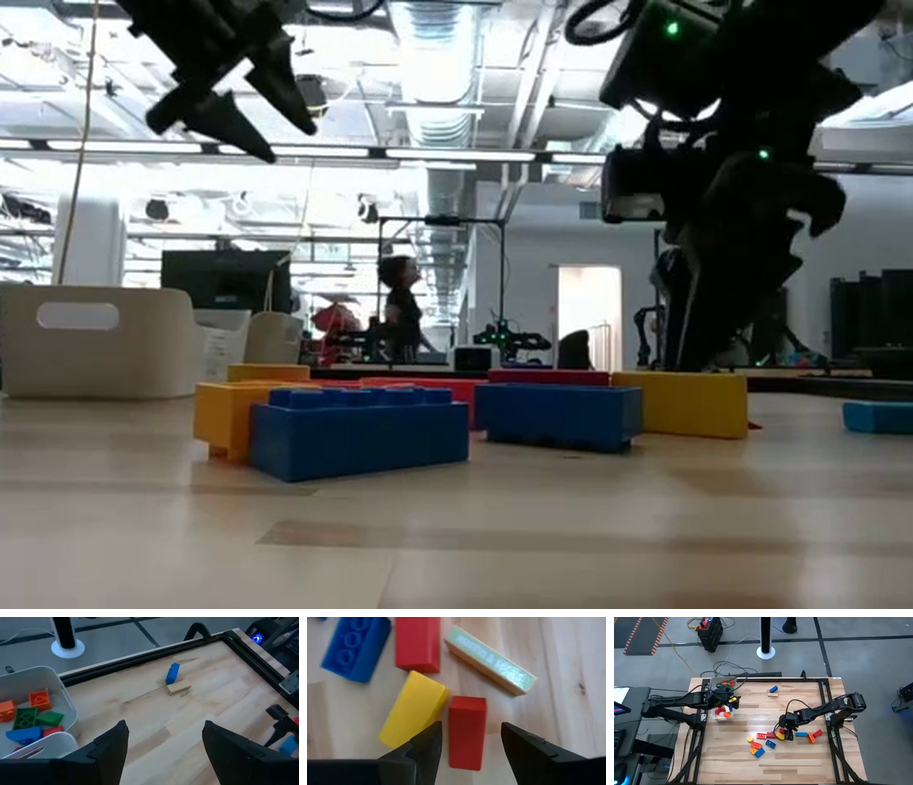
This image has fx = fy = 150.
jaw alignment to the red block at [467, 732]: 0.3 centimeters to the left / 1.0 centimeters down.
remaining stroke from the jaw tips to the red block at [467, 732]: 1.0 centimeters.
